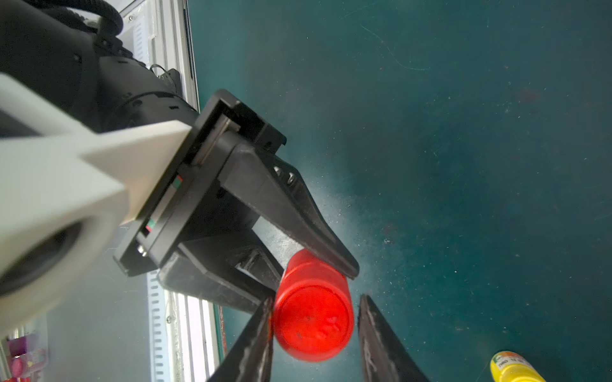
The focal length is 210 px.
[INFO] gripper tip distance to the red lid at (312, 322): 0.014 meters
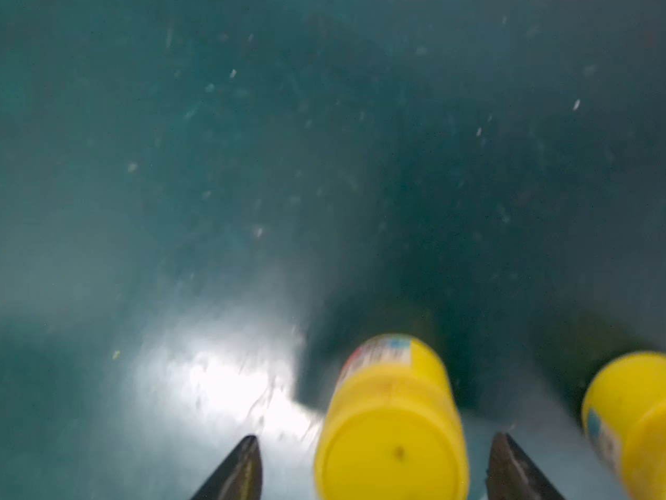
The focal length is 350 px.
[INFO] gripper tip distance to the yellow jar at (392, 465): 0.027 meters
